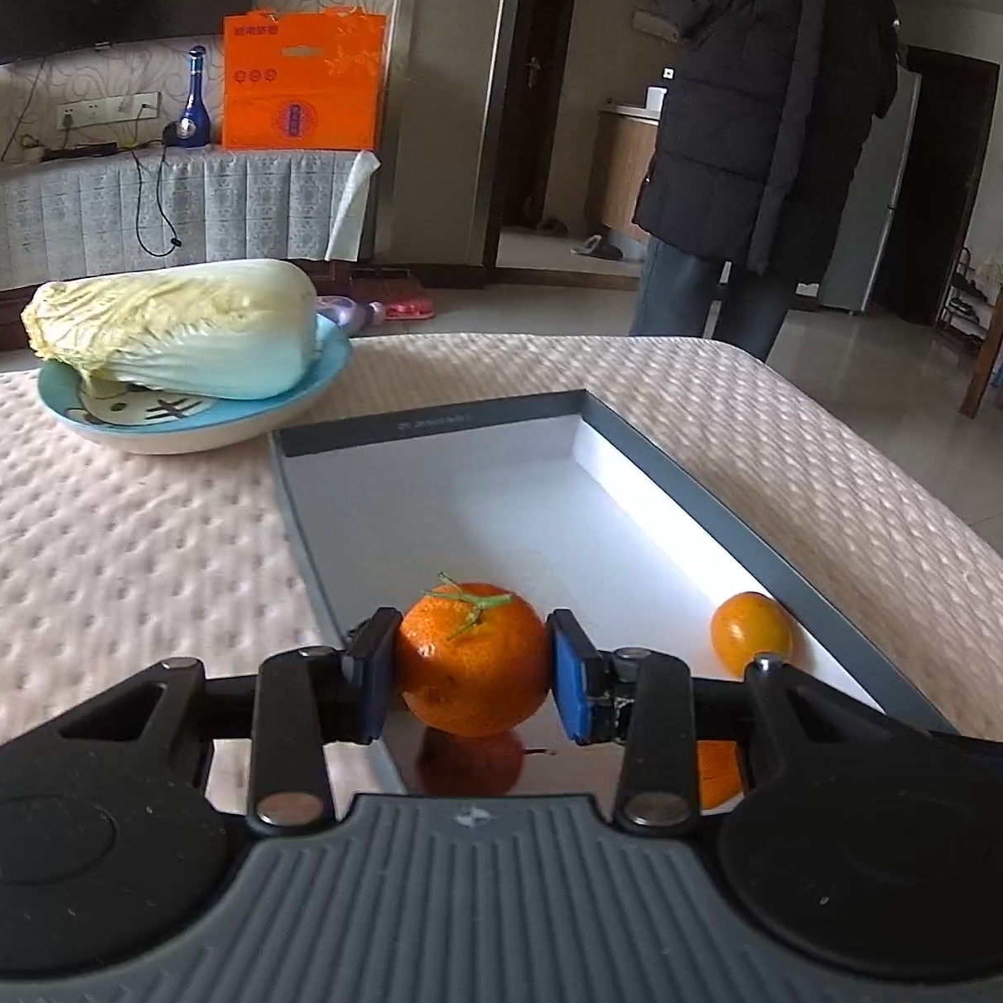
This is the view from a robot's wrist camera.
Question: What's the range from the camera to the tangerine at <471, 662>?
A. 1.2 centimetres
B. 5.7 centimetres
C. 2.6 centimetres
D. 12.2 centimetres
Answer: D. 12.2 centimetres

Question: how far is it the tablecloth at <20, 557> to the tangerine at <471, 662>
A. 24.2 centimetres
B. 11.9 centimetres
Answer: A. 24.2 centimetres

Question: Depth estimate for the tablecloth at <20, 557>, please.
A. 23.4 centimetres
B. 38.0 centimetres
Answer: A. 23.4 centimetres

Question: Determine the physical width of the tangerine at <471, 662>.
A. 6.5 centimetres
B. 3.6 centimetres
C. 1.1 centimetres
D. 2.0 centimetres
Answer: B. 3.6 centimetres

